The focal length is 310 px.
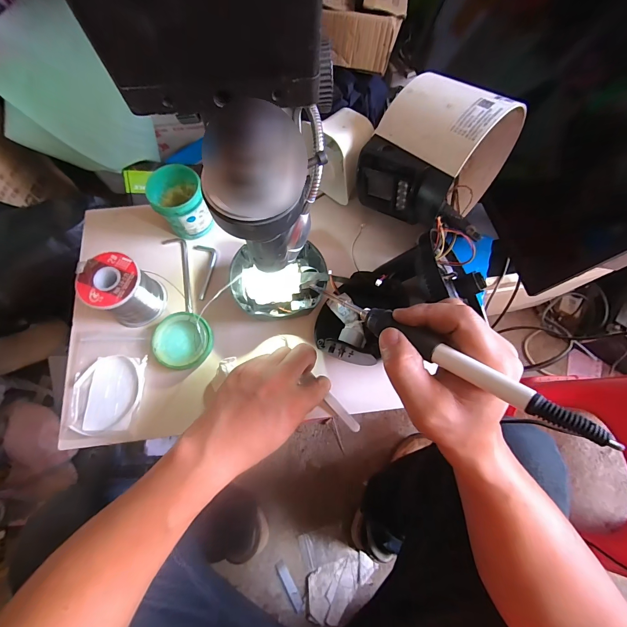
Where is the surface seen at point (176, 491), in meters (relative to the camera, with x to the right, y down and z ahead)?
(-0.108, 0.141, 0.248)

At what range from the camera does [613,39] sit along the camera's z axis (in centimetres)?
101.6

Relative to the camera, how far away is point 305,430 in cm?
76.9

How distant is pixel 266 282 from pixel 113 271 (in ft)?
0.51

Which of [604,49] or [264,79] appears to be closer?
[264,79]

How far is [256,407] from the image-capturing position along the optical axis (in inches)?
10.39

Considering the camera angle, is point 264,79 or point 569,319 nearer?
point 264,79

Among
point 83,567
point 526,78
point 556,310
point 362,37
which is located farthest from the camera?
point 526,78

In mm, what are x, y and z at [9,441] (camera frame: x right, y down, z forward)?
(-521, 220, 537)

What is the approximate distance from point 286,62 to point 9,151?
0.95m

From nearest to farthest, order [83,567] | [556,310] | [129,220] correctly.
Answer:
[83,567] < [129,220] < [556,310]

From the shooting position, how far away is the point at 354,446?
2.463 ft

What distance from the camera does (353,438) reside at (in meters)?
0.76

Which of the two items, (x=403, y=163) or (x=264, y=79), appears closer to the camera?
(x=264, y=79)

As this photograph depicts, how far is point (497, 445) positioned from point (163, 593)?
0.36 m

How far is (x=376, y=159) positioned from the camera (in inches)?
12.91

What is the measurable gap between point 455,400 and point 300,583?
708 mm

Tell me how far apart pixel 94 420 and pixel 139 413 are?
4.8cm

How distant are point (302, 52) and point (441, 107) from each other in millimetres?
266

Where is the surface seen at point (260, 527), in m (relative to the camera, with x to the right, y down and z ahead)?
(-0.112, 0.455, 0.666)

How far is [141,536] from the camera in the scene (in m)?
0.24

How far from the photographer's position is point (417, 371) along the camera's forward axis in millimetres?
201

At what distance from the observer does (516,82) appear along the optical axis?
1018mm
